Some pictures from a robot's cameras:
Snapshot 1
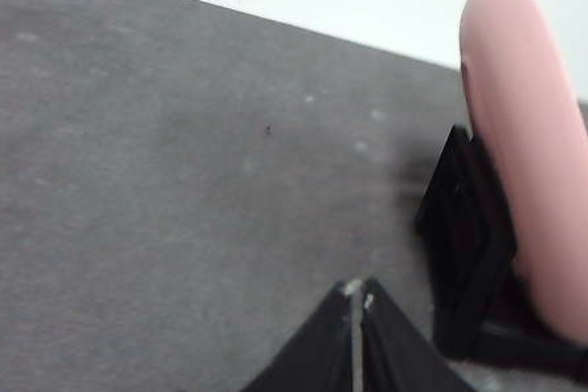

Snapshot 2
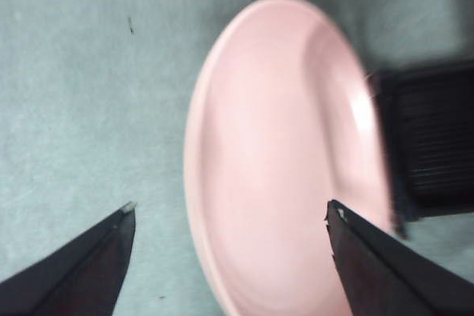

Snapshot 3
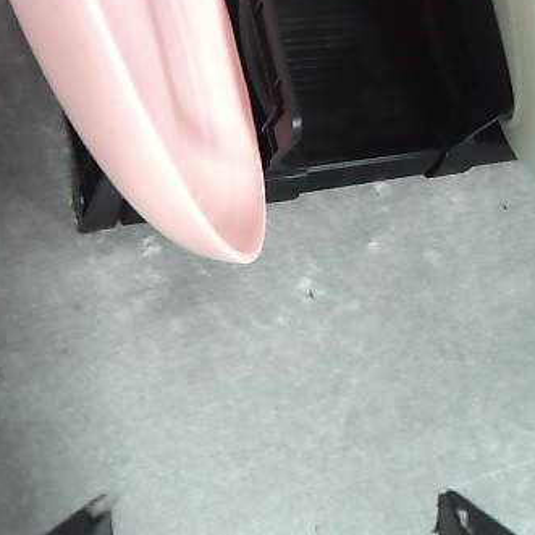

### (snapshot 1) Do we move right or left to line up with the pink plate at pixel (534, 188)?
right

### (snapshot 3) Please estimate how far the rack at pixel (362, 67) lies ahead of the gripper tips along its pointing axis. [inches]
11.5 inches

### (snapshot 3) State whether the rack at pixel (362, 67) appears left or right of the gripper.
right

